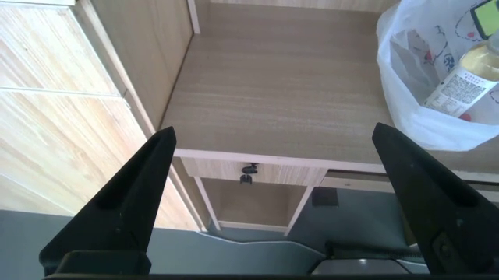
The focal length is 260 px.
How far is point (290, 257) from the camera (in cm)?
97.9
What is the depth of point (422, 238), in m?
0.09
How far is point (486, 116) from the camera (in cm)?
41.2
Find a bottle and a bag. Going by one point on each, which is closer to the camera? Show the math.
Bottle: at (472, 78), depth ≈ 37.8 cm
Bag: at (426, 32), depth ≈ 55.0 cm
Compare the depths: 37.8 < 55.0
Answer: bottle
